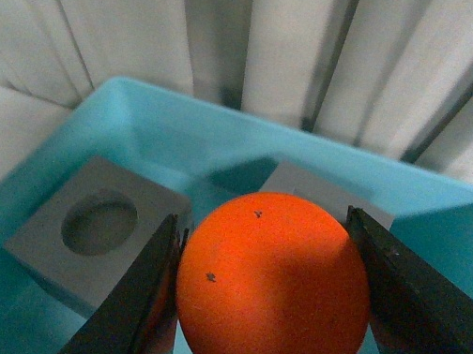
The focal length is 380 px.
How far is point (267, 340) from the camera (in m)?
0.075
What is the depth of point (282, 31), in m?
0.250
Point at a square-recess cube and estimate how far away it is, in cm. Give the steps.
Position in the image: (312, 184)
Opposite edges: (270, 174), (391, 222)
Size in the image = √((391 − 270)² + (222 − 174)²) = 130 px
True size ≈ 9.0 cm
Distance from the camera = focal length × true size ÷ size in the image = 380 × 9.0 ÷ 130 = 26.3 cm
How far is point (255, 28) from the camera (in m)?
0.251
